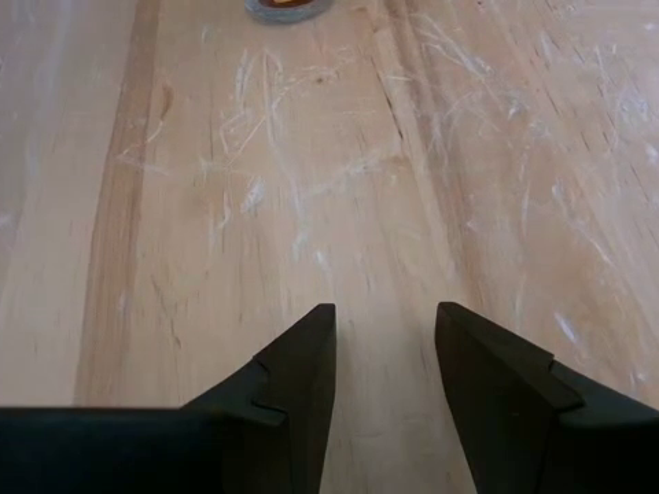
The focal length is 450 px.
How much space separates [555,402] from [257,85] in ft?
0.48

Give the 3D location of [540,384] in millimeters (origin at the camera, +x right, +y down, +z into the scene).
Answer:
(31, 21, 65)

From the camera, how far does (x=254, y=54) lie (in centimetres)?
17.5

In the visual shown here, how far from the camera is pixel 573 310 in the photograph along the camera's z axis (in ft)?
0.36

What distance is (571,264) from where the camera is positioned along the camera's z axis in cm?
11.5

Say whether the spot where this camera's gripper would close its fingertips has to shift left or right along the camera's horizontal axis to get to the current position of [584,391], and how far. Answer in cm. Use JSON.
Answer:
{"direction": "right", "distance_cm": 2.5}

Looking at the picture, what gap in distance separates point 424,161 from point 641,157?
0.06 meters

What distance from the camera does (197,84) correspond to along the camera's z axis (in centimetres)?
17.1

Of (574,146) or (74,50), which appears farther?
(74,50)

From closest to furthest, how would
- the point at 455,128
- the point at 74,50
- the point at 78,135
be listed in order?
the point at 455,128 → the point at 78,135 → the point at 74,50

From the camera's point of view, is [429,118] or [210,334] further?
[429,118]

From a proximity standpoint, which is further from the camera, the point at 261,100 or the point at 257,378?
the point at 261,100

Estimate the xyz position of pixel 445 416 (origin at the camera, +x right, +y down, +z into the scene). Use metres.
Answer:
(0.027, 0.039, 0.102)

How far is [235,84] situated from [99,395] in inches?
4.55

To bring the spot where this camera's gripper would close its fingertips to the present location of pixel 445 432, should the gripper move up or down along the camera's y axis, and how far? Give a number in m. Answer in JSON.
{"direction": "down", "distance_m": 0.022}

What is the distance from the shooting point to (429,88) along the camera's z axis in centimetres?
15.2

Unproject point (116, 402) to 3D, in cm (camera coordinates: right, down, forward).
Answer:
(-5.6, 4.1, 11.6)

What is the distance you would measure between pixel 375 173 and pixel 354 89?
38 mm

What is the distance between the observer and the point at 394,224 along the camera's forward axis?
0.13 m

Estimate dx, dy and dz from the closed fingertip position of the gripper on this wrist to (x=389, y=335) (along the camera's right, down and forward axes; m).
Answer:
(0.004, 0.002, 0.004)

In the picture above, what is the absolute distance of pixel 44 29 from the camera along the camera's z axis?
0.21 metres

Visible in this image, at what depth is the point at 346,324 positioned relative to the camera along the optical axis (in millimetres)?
117

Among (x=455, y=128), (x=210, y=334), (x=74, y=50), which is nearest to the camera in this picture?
(x=210, y=334)

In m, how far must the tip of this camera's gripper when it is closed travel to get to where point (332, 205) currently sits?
0.04

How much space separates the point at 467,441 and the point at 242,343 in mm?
61

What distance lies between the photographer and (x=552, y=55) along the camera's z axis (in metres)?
0.15

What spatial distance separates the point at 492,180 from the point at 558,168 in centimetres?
1.9
